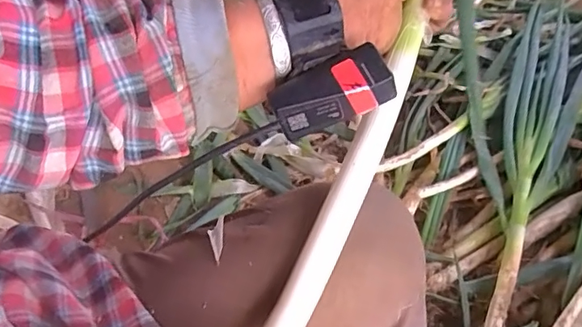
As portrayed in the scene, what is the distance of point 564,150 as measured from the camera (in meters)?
0.779

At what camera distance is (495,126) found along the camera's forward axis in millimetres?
861

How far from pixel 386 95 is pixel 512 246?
51.3 centimetres

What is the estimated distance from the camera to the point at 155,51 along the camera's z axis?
0.245 meters

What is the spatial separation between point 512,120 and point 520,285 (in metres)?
0.293

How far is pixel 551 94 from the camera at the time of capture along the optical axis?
2.832 ft

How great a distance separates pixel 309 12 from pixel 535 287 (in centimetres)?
57.2

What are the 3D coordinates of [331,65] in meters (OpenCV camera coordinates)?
(0.021, -0.051, 0.260)

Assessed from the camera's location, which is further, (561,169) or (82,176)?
(561,169)

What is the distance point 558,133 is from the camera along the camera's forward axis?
2.594 ft

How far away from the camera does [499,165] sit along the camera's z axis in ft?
2.659

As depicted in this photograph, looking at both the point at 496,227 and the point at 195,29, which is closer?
the point at 195,29

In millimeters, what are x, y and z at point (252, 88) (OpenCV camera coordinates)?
(-22, -42, 277)

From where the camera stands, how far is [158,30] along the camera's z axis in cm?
24.5

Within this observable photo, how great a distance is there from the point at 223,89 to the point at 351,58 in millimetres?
70

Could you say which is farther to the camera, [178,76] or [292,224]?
[292,224]

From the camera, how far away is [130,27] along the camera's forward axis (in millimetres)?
242

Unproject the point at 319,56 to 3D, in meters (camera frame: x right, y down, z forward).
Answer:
(0.016, -0.058, 0.269)

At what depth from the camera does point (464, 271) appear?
0.693 m

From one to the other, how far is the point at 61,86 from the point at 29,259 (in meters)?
0.143

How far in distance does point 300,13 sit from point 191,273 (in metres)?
0.165

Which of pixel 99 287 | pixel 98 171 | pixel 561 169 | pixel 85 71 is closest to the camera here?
pixel 85 71

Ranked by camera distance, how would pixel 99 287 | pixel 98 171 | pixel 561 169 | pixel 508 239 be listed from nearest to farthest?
pixel 98 171, pixel 99 287, pixel 508 239, pixel 561 169
